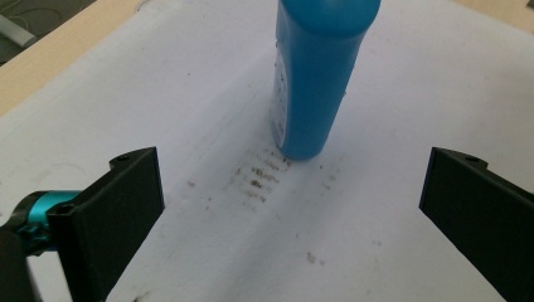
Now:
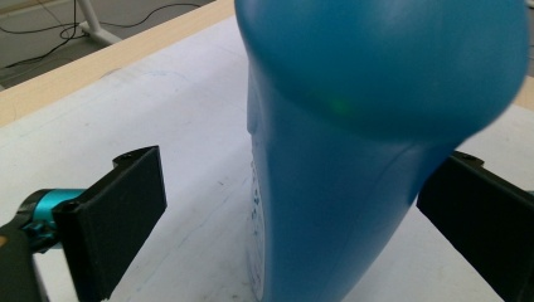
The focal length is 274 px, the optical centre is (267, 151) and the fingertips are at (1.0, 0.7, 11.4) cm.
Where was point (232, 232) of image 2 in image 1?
[260, 115]
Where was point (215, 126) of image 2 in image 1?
[240, 44]
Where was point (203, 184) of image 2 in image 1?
[237, 86]
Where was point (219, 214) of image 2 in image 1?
[251, 105]
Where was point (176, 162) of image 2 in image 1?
[216, 73]
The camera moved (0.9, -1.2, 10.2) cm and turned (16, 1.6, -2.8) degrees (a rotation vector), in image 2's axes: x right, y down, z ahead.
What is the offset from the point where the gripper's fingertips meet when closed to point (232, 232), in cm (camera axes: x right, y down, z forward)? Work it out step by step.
Same point in image 1: (260, 115)
Lens distortion: small
Without the rotation = (260, 115) rotated by (-16, -1.6, 2.8) degrees = (252, 192)
Parallax in y = 192 − 232 = -40 px
Pixels from centre = 192 − 151 = 41 px
Depth = (focal length × move down − pixels from centre × move ahead) / parallax = (274 × (-1.2) − 41 × 10.2) / (-40) = (-328.8 − 418.2) / (-40) = -747 / (-40) = 18.7 cm
Right of the camera = (x − centre x) × depth / focal length = (232 − 267) × 18.7 / 274 = -2.4 cm
Down from the camera = (y − centre y) × depth / focal length = (232 − 151) × 18.7 / 274 = 5.5 cm
From the fingertips = (right, down, depth) − fingertips = (-2.4, 5.5, 18.7) − (1.0, 0.7, 11.4) = (-3.4, 4.8, 7.3) cm
Between the fingers? no
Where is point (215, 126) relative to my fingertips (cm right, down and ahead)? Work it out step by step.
Same point in image 1: (240, 44)
Lens distortion: small
Without the rotation = (240, 44) rotated by (-16, -1.6, 2.8) degrees = (237, 124)
Parallax in x = 237 − 215 = 22 px
Pixels from centre = 237 − 267 = -30 px
Depth = (focal length × move right − pixels from centre × move ahead) / parallax = (274 × 0.9 − (-30) × 10.2) / 22 = (246.6 − (-306)) / 22 = 552.6 / 22 = 25.1 cm
Right of the camera = (x − centre x) × depth / focal length = (215 − 267) × 25.1 / 274 = -4.8 cm
Down from the camera = (y − centre y) × depth / focal length = (126 − 151) × 25.1 / 274 = -2.3 cm
From the fingertips = (right, down, depth) − fingertips = (-4.8, -2.3, 25.1) − (1.0, 0.7, 11.4) = (-5.8, -3.0, 13.7) cm
Between the fingers? no
